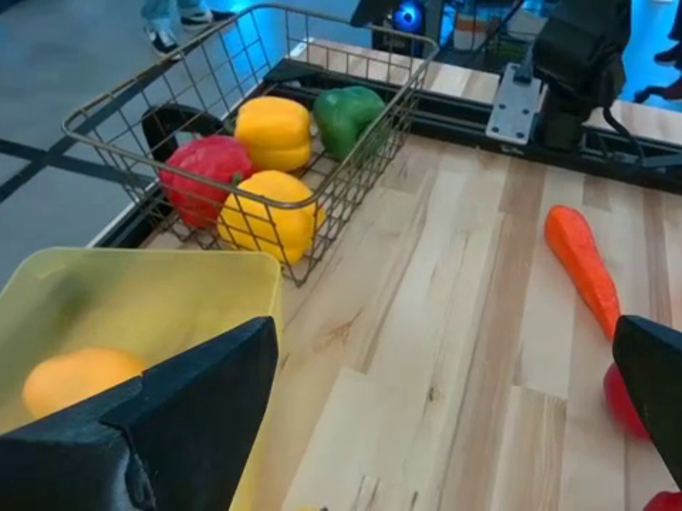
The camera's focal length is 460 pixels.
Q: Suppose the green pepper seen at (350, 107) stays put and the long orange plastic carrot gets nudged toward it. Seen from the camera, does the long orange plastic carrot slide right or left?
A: left
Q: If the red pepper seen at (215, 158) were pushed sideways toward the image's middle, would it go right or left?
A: right
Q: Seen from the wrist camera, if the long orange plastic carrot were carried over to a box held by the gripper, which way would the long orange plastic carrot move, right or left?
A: left
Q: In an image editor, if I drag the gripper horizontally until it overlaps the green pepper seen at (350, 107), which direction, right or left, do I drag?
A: left
